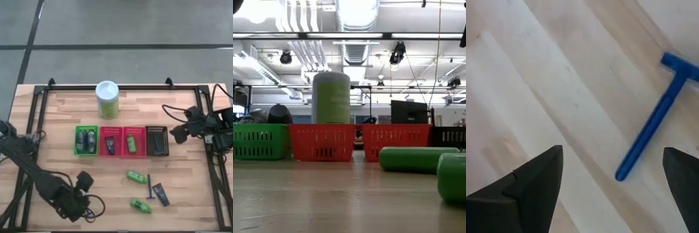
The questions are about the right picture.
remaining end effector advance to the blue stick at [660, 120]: 0.064 m
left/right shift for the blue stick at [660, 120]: Right: 0.044 m
